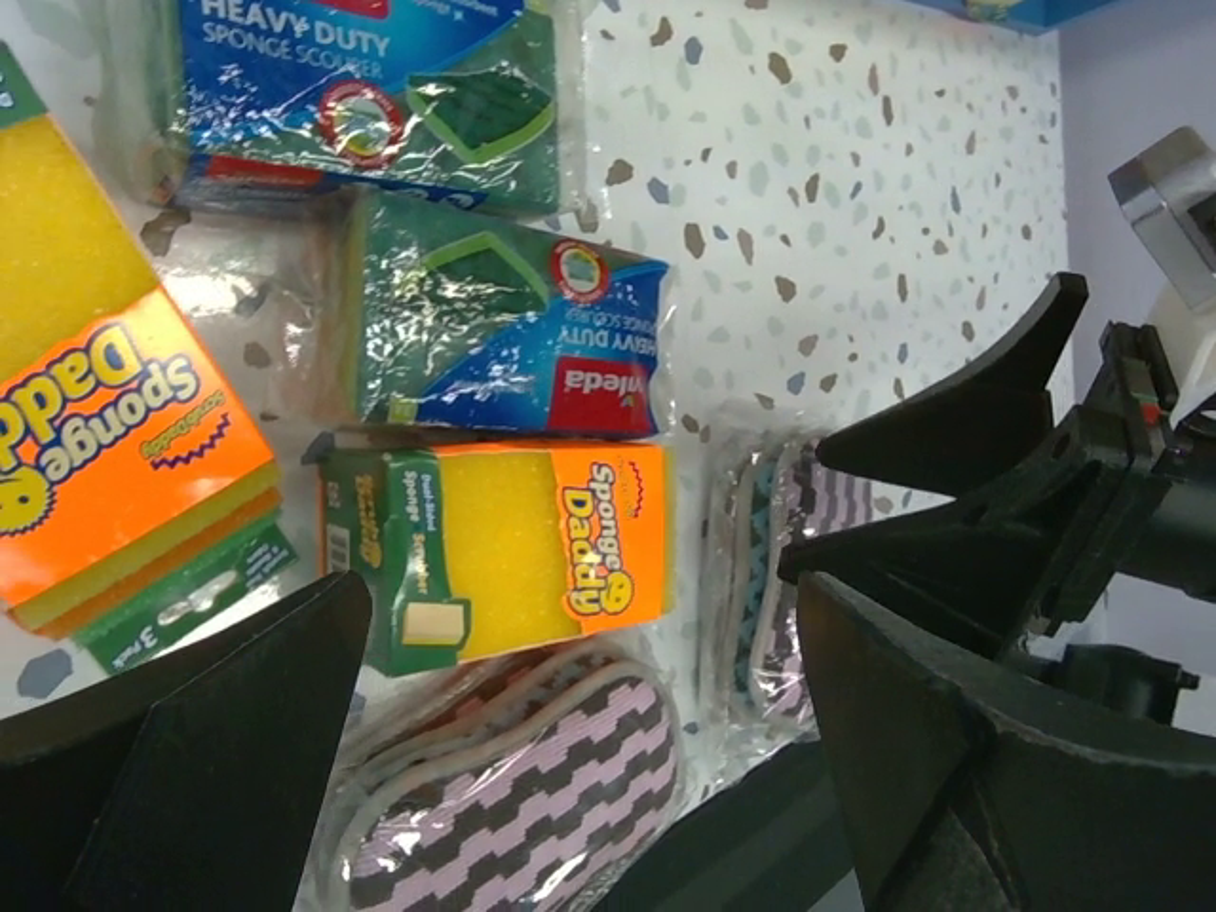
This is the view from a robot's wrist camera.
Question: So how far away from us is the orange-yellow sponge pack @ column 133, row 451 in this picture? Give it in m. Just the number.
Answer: 0.183

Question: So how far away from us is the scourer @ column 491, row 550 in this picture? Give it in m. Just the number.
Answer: 0.251

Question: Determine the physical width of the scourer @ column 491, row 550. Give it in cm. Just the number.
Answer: 7.1

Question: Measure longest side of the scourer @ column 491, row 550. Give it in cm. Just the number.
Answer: 13.1

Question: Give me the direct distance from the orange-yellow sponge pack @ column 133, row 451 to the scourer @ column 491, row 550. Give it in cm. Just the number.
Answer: 10.8

